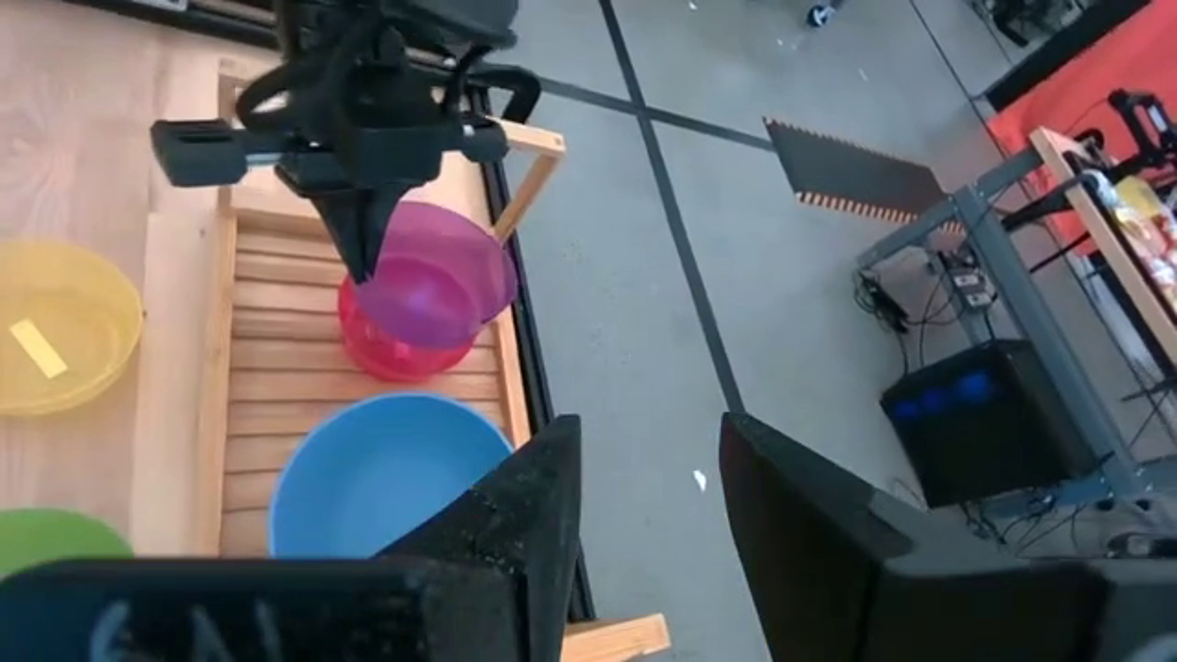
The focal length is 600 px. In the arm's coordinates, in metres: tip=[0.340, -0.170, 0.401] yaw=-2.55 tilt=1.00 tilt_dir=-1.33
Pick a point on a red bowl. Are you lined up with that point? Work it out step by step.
Red bowl: pixel (383, 344)
Going straight down, the gripper lands at: (331, 630)
Error right in the picture ~ -0.013 m, after correcting for the viewing angle (in raw pixels, the point is right of the landing spot)
Error up in the picture ~ 0.200 m
Picture right, in the arm's axes = (cos(yaw), sin(yaw)) = (cos(-2.55), sin(-2.55)) = (-0.830, -0.558)
Picture up, in the arm's axes = (-sin(yaw), cos(yaw)) = (0.558, -0.830)
Move = error right * picture right + error up * picture up = -0.013 * (-0.830, -0.558) + 0.200 * (0.558, -0.830) = (0.122, -0.159) m
Goal = tip + move = (0.340, -0.170) + (0.122, -0.159) = (0.462, -0.329) m
Length of the move = sqrt(0.122**2 + (-0.159)**2) = 0.200 m
Lined up (within 0.02 m)? 0.200 >= 0.02, so no
